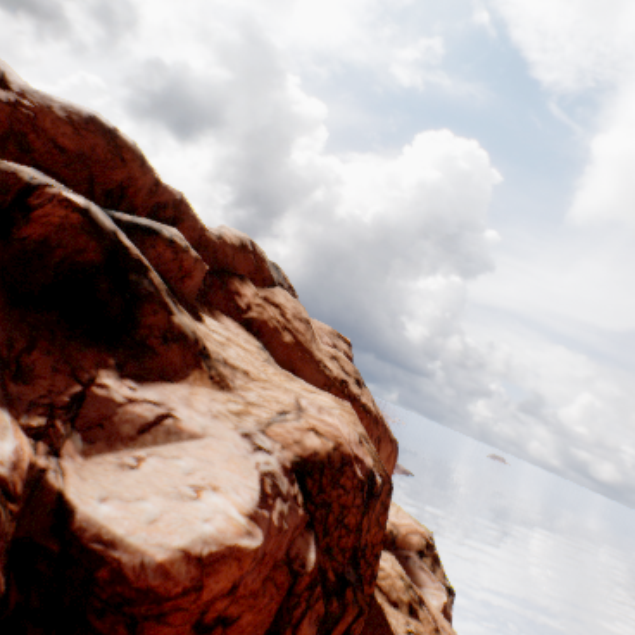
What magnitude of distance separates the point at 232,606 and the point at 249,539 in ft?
5.61

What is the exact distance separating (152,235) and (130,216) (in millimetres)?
1230

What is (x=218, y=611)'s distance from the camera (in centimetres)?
1514

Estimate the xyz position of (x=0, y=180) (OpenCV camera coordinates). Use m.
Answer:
(-10.59, -4.75, 19.15)

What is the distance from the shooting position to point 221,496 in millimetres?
16170

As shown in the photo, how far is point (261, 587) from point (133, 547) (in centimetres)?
442

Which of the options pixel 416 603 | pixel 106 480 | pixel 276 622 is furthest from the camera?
pixel 416 603

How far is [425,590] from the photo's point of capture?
136ft

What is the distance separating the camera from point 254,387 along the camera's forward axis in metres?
23.9

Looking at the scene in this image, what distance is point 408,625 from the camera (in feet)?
91.6

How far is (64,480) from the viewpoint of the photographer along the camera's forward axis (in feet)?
49.2

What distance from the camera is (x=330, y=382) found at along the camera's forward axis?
3670cm

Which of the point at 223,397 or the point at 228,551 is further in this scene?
the point at 223,397

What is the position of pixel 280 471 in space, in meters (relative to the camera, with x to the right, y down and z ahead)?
(-1.10, 4.81, 18.94)

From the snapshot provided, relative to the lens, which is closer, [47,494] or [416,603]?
[47,494]

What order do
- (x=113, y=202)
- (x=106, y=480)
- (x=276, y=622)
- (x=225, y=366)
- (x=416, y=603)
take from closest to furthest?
(x=106, y=480)
(x=276, y=622)
(x=225, y=366)
(x=113, y=202)
(x=416, y=603)

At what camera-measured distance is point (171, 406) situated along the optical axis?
1909 centimetres

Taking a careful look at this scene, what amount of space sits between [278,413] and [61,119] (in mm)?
15622

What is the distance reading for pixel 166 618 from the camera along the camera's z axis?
548 inches

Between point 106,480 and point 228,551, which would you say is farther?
point 106,480

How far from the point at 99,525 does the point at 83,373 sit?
16.4ft

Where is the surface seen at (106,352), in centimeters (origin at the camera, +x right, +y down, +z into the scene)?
(-678, 99, 1904)

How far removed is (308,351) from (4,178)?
2130 centimetres
